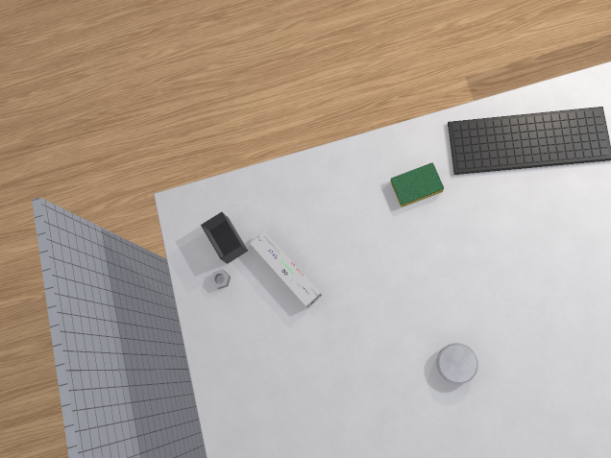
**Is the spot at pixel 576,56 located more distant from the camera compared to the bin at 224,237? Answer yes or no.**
Yes

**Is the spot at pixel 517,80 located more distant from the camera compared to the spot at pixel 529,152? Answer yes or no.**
Yes

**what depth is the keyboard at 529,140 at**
Approximately 4.7 ft

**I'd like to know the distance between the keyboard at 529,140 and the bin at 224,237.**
Approximately 2.5 ft

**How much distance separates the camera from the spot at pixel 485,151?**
Approximately 4.7 ft

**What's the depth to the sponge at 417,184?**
Approximately 4.7 ft

